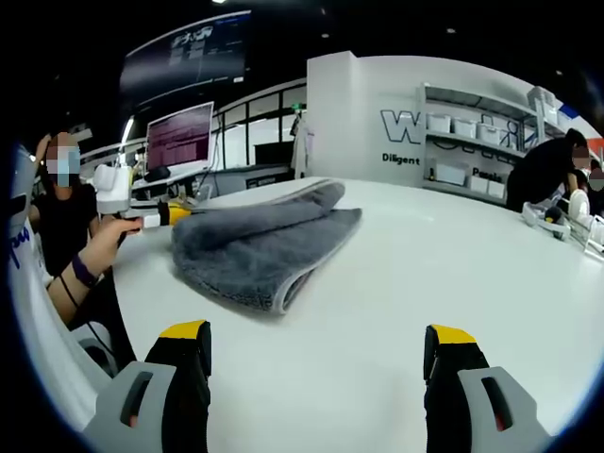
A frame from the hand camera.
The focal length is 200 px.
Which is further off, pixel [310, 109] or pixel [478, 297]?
pixel [310, 109]
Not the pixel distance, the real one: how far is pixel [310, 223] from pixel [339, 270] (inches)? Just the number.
6.2
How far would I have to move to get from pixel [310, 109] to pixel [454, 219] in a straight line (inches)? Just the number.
110.3
